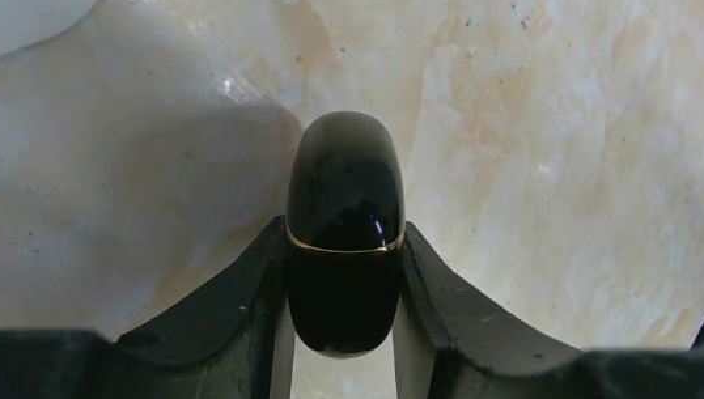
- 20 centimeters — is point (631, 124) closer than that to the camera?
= No.
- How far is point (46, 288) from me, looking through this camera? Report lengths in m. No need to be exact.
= 0.12
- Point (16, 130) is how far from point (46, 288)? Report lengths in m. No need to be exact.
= 0.03
